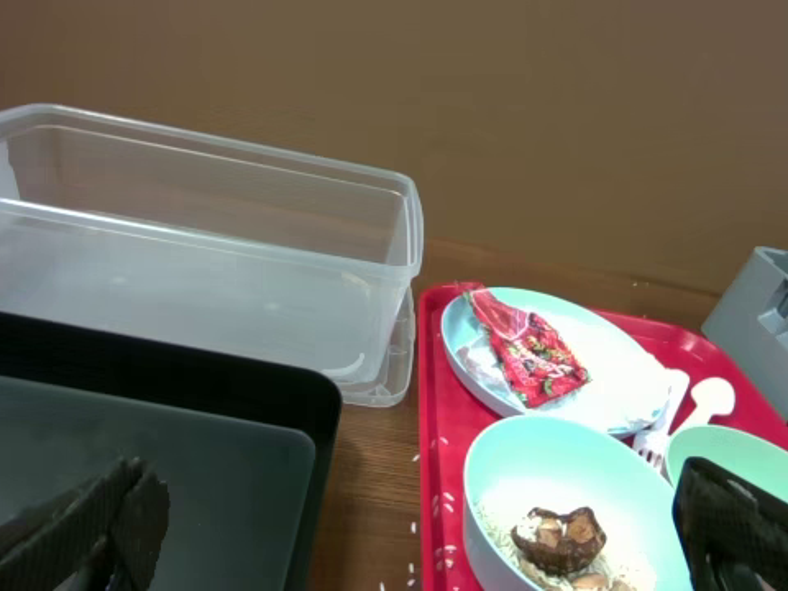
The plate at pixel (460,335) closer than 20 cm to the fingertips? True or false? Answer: False.
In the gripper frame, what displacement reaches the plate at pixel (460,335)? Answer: Right 3.2 cm, down 15.0 cm, forward 31.1 cm.
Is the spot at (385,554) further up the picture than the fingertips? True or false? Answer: False.
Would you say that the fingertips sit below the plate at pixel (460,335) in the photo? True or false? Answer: True.
